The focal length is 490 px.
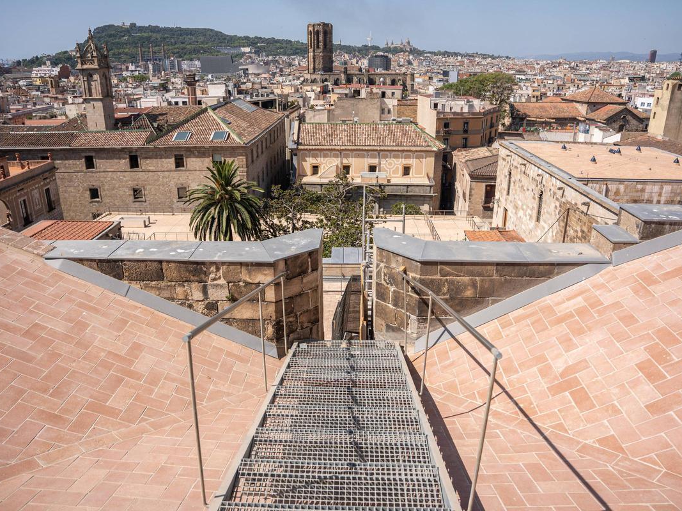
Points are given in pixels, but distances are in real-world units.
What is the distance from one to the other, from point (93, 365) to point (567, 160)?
63.7 ft

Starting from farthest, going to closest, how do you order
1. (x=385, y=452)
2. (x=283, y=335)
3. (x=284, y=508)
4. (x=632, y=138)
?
(x=632, y=138)
(x=283, y=335)
(x=385, y=452)
(x=284, y=508)

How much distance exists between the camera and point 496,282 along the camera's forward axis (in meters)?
6.54

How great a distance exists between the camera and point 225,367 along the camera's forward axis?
238 inches

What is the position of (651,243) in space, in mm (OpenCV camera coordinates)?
(4077, -164, 6390)

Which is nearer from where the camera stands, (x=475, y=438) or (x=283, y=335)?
(x=475, y=438)

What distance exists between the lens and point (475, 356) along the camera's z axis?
20.1 ft

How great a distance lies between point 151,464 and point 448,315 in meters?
4.12

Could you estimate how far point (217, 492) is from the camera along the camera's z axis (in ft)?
11.4

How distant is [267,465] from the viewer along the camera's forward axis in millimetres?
3962

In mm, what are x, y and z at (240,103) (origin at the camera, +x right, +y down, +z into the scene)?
(-9241, -13977, 44645)

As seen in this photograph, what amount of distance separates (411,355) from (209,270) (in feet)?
9.76

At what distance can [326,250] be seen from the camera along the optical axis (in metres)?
22.0

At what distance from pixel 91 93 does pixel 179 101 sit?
93.7 ft

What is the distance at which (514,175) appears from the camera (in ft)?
70.5

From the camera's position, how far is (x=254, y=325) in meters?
6.56

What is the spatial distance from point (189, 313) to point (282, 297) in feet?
4.11

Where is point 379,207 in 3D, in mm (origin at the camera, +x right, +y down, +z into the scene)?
(2808, -3490, 35576)

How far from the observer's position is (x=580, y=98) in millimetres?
68094

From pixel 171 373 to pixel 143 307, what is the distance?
47.6 inches

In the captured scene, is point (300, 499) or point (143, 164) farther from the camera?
point (143, 164)

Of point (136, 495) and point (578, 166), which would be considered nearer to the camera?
point (136, 495)

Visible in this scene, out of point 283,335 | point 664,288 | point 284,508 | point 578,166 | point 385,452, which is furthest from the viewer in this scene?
point 578,166
